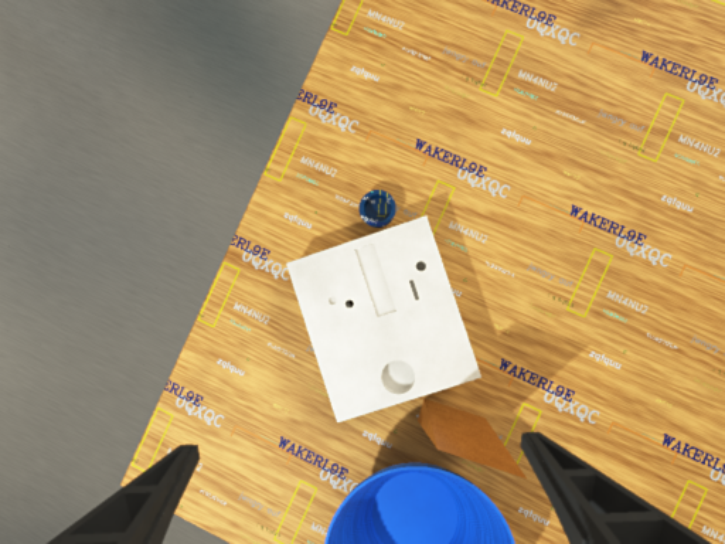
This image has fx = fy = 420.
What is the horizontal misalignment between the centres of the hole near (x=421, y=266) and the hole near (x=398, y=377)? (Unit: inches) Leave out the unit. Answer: 4
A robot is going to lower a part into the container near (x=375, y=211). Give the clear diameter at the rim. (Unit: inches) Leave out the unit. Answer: 1
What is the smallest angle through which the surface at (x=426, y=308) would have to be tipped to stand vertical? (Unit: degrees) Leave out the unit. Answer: 89
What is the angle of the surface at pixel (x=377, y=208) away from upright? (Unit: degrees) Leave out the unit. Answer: 89
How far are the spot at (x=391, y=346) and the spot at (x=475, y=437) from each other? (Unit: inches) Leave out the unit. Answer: 4
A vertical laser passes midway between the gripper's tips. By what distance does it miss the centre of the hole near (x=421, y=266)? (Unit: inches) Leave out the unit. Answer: 3
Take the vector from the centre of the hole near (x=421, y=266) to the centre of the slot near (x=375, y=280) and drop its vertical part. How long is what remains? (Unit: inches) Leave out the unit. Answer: 2
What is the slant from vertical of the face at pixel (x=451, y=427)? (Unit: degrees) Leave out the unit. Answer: 0
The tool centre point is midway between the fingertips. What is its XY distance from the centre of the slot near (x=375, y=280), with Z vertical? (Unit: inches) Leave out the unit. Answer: 2
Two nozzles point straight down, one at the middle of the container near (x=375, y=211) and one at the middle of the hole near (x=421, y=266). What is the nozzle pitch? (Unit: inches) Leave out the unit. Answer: 3
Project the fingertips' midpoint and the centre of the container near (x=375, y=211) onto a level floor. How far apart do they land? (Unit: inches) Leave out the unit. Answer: 5
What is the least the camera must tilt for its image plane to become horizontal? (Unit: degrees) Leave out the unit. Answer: 5
